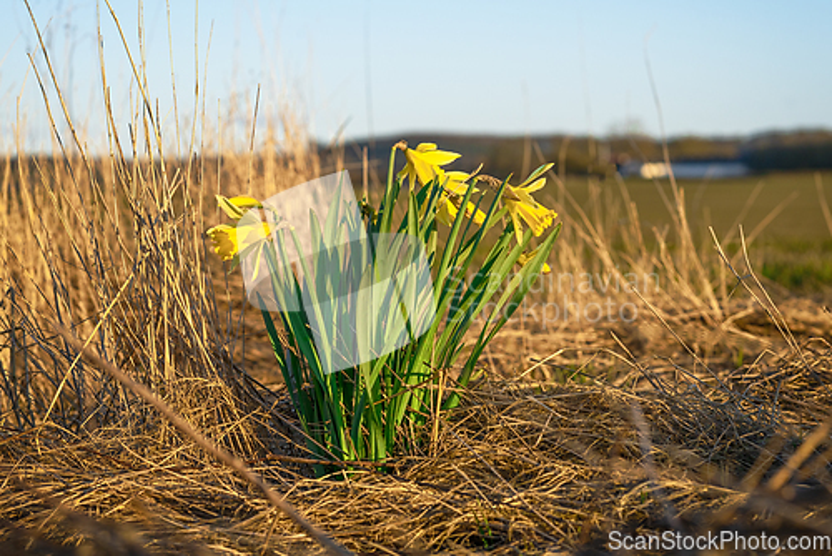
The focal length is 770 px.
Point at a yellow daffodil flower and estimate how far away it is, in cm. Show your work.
Pixel: (528, 208)
Edges: (521, 183), (538, 235)
Apparent span = √((538 - 521)² + (235 - 183)²) = 55 px
Physical span ≈ 6.2 cm
Depth = focal length × physical span / apparent span = 770 × 6.2 / 55 = 86.8 cm
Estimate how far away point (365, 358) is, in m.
0.868
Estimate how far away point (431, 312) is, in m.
0.905
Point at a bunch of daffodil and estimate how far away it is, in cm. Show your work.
Pixel: (458, 298)
Edges: (305, 431), (548, 165)
Apparent span = √((548 - 305)² + (431 - 165)²) = 360 px
Physical span ≈ 43.7 cm
Depth = focal length × physical span / apparent span = 770 × 43.7 / 360 = 93.5 cm
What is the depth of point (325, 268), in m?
0.889
